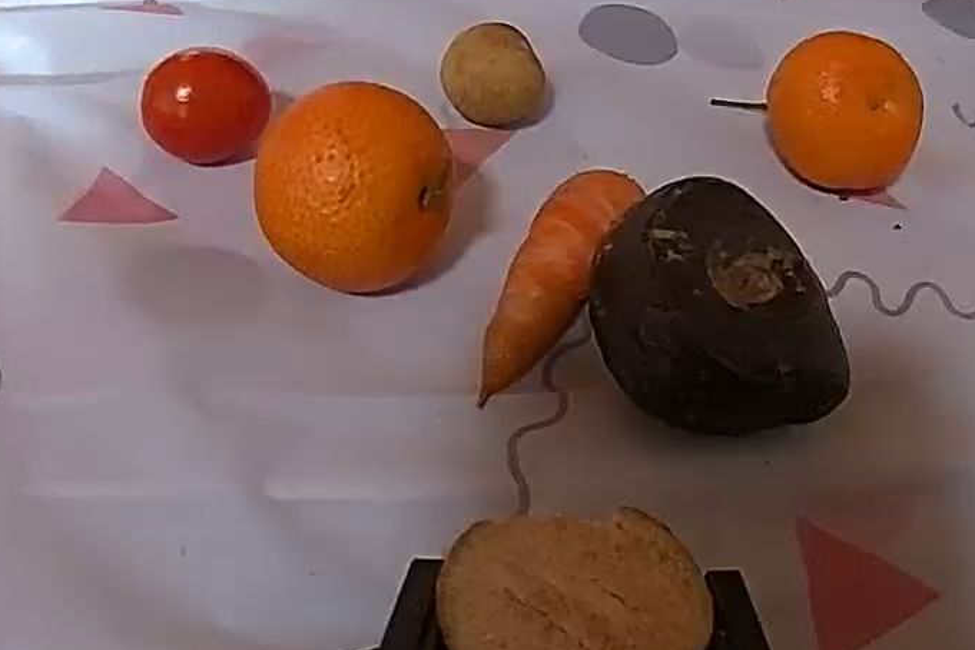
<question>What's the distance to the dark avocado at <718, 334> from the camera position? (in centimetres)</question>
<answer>14.0</answer>
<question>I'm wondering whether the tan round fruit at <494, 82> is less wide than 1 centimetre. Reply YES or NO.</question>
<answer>NO</answer>
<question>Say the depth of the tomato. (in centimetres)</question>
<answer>17.7</answer>
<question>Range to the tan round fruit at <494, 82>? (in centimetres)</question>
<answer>20.3</answer>
